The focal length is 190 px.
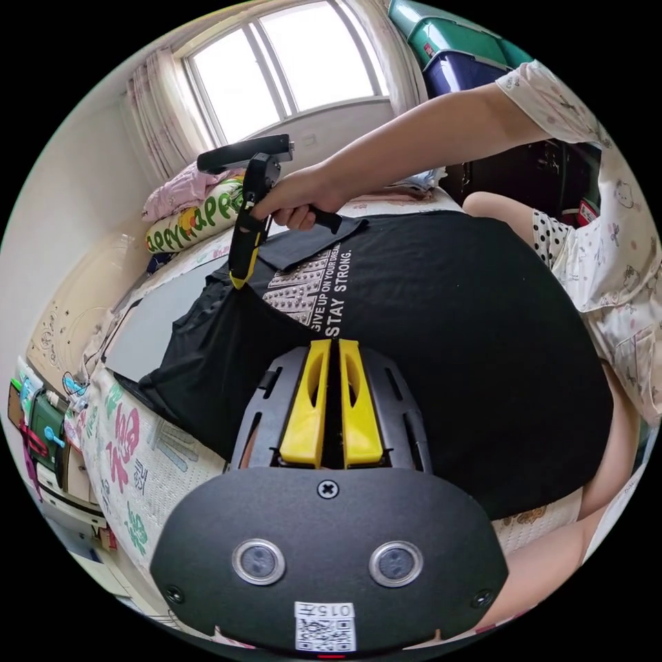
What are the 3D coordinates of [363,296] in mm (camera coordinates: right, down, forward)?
(61, -83, 377)

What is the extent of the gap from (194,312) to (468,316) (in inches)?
28.70

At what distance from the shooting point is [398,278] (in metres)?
0.383

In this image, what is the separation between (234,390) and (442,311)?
1.303ft

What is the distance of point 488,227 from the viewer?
16.89 inches

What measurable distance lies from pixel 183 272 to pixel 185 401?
109.9cm

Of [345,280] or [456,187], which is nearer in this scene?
[345,280]

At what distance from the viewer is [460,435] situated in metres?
0.196

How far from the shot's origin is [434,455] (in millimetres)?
195

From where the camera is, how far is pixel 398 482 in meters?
0.048

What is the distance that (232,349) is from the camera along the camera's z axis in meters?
0.373

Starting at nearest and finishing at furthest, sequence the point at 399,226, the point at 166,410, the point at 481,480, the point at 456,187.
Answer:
the point at 481,480 < the point at 166,410 < the point at 399,226 < the point at 456,187

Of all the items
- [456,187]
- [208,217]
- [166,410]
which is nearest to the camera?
[166,410]

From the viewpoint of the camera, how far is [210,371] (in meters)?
0.362

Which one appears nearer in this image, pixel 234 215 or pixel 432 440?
pixel 432 440

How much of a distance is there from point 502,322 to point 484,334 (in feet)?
0.168

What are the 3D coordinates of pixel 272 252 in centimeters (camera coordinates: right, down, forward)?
(-20.6, -29.4, 60.5)

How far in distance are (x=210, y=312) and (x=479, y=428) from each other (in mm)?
645

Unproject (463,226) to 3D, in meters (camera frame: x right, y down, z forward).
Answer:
(0.401, -0.342, 0.454)

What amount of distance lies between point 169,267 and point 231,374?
1904 mm

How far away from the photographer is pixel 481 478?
157mm

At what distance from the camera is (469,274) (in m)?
0.339

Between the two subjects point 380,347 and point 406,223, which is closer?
point 380,347
